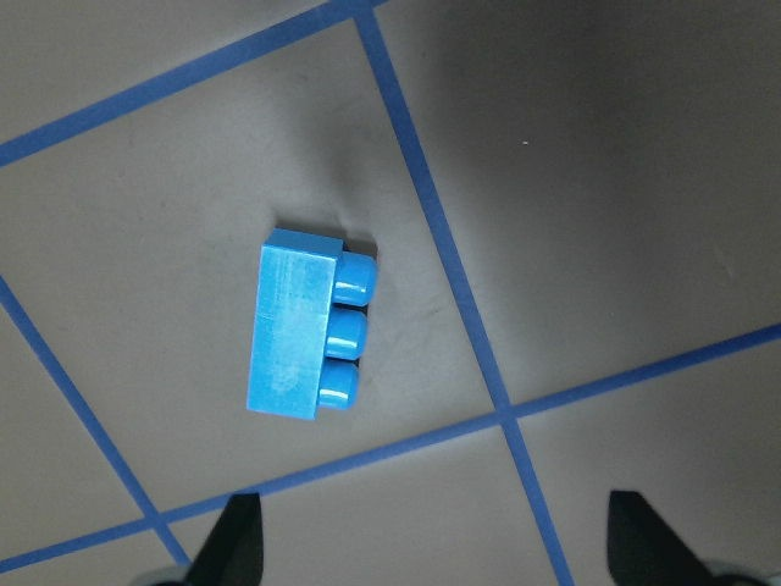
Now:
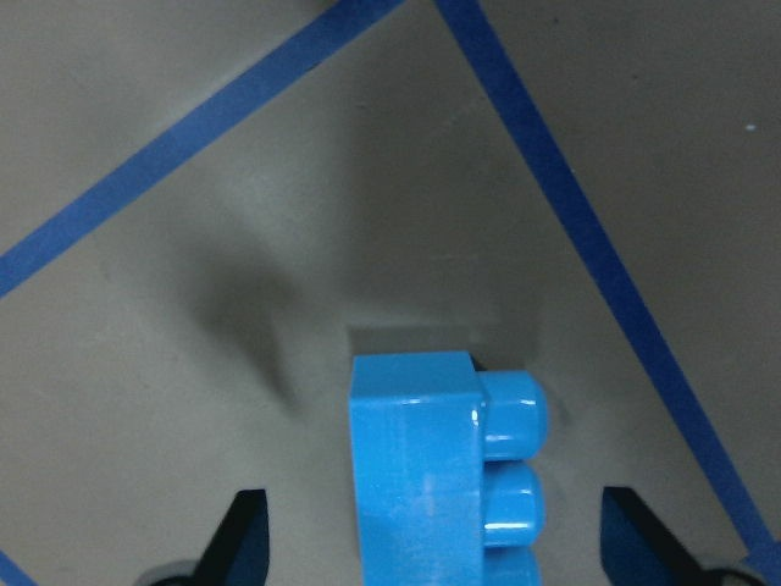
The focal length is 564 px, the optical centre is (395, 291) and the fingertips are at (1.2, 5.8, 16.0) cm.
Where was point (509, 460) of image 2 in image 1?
[349, 305]
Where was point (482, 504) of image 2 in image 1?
[328, 326]
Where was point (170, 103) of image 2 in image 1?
[191, 47]
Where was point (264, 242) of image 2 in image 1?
[232, 144]
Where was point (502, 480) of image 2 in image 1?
[344, 317]
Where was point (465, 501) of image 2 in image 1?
[318, 319]
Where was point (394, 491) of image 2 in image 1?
[278, 304]
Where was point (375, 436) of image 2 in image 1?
[273, 268]
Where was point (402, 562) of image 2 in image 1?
[275, 349]
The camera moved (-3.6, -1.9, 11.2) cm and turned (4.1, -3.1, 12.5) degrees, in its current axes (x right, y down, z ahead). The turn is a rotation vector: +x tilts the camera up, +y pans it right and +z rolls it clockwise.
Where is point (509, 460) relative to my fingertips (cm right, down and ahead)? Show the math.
Match in image 1: (349, 305)
Lens distortion: small
Without the rotation = (349, 305) rotated by (-4.1, 3.1, -12.5) degrees = (388, 351)
Parallax in x = 388 - 509 = -121 px
Pixels from centre = 388 - 395 = -7 px
Depth = (focal length · move right - pixels from centre · move ahead) / parallax = (564 · (-3.6) - (-7) · 11.2) / (-121) = (-2030.4 - (-78.4)) / (-121) = -1952 / (-121) = 16.1 cm
Right of the camera = (x - centre x) · depth / focal length = (509 - 395) · 16.1 / 564 = 3.3 cm
Down from the camera = (y - centre y) · depth / focal length = (460 - 291) · 16.1 / 564 = 4.8 cm
Offset = (right, down, depth) - fingertips = (3.3, 4.8, 16.1) - (1.2, 5.8, 16.0) = (2.1, -1.0, 0.1) cm
Between the fingers? maybe
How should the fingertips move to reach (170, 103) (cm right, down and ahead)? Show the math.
Match in image 1: (191, 47)
Lens distortion: small
Without the rotation = (191, 47) rotated by (-4.1, 3.1, -12.5) degrees = (188, 141)
Parallax in y = 141 - 103 = 38 px
Pixels from centre = 141 - 291 = -150 px
Depth = (focal length · move down - pixels from centre · move ahead) / parallax = (564 · (-1.9) - (-150) · 11.2) / 38 = (-1071.6 - (-1680)) / 38 = 608.4 / 38 = 16.0 cm
Right of the camera = (x - centre x) · depth / focal length = (170 - 395) · 16.0 / 564 = -6.4 cm
Down from the camera = (y - centre y) · depth / focal length = (103 - 291) · 16.0 / 564 = -5.3 cm
Offset = (right, down, depth) - fingertips = (-6.4, -5.3, 16.0) - (1.2, 5.8, 16.0) = (-7.6, -11.1, 0.0) cm
Between the fingers? no
